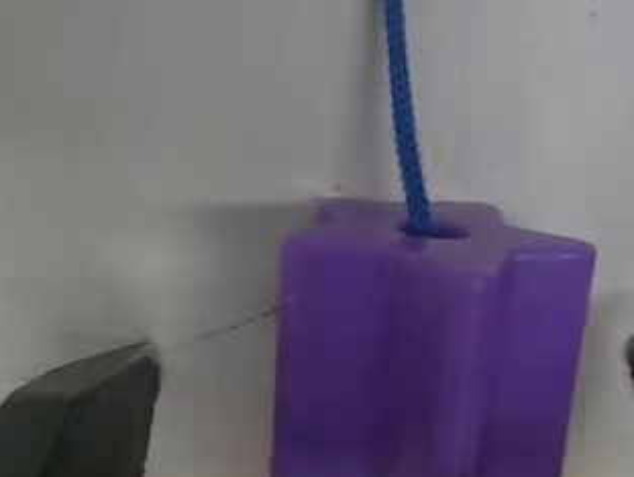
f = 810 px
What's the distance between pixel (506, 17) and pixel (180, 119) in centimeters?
4.2 centimetres
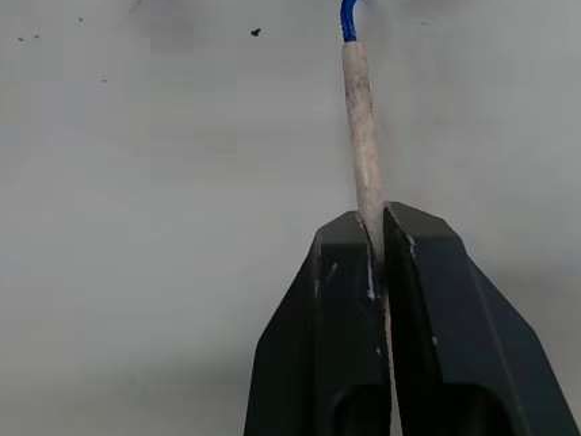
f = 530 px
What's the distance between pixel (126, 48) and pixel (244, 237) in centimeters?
6.0 centimetres
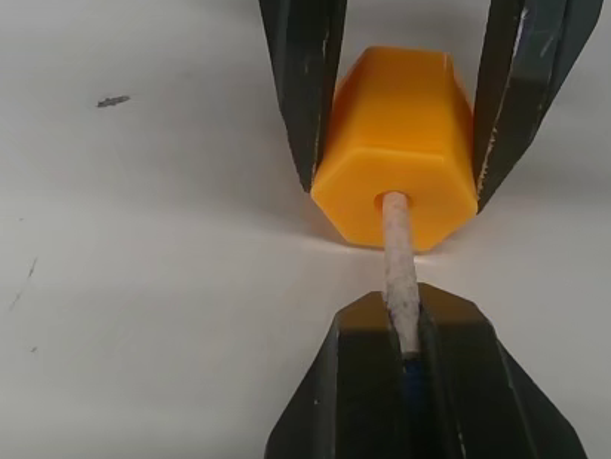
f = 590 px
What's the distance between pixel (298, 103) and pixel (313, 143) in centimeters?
0.8 centimetres
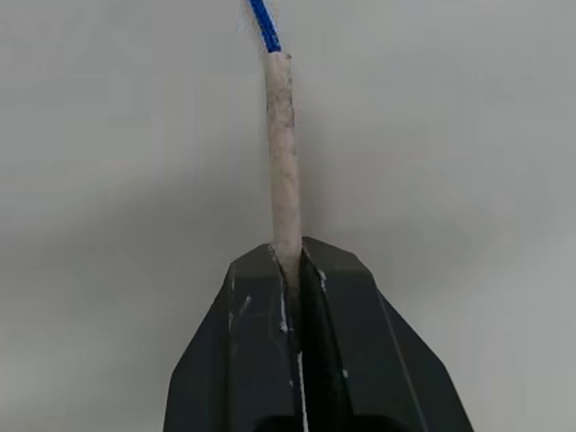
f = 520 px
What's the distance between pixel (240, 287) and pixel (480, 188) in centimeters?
6.2 centimetres
